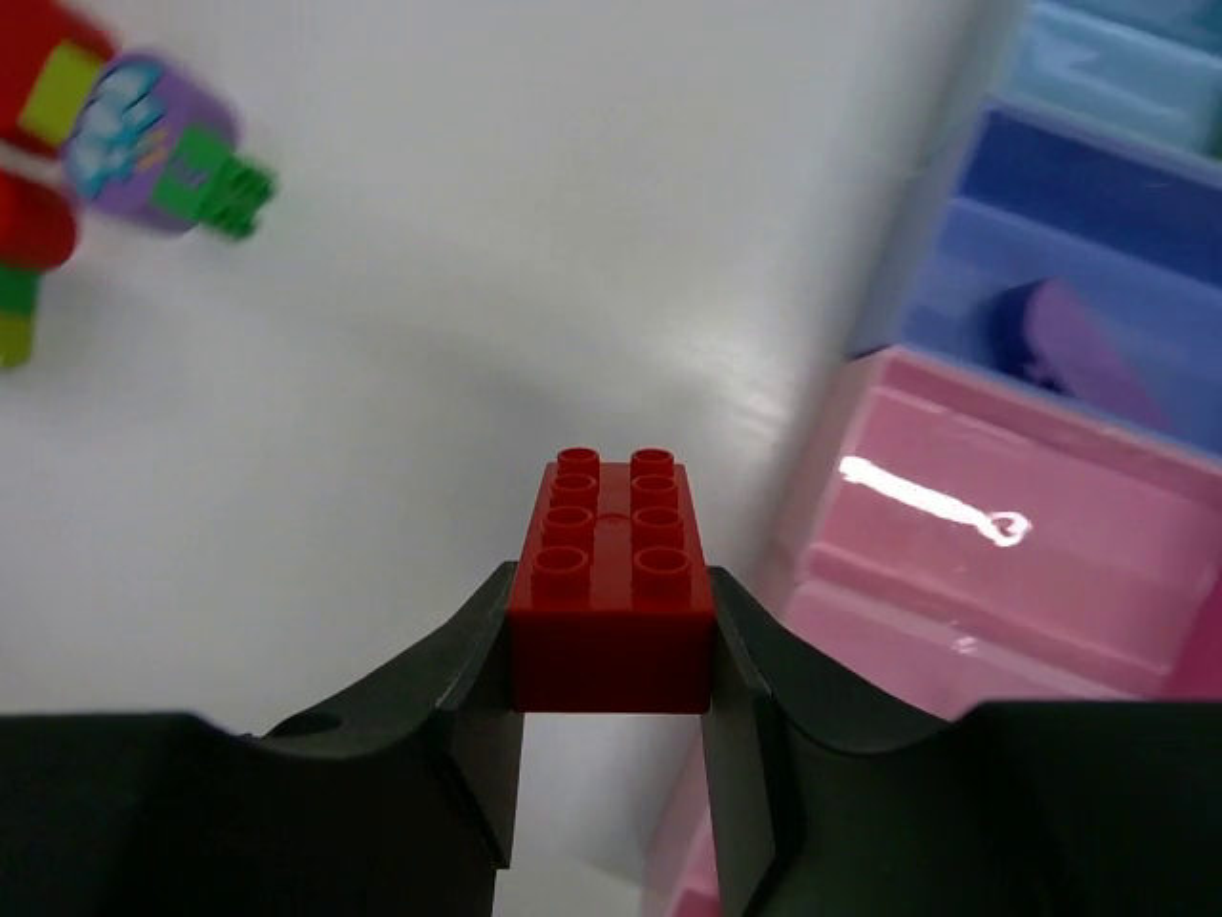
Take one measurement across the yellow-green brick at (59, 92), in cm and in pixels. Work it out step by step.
Real span: about 3.6 cm
Edges: (38, 137), (81, 49)
Apparent span = sqrt((81 - 38)^2 + (137 - 49)^2) = 98 px
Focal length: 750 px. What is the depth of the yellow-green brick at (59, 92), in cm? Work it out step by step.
Distance from the camera = focal length * real span / apparent span = 750 * 3.6 / 98 = 27.6 cm
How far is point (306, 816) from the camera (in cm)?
4.6
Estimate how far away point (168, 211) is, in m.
0.28
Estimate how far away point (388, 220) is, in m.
0.30
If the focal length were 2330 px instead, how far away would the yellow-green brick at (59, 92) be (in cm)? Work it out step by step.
Distance from the camera = focal length * real span / apparent span = 2330 * 3.6 / 98 = 85.6 cm
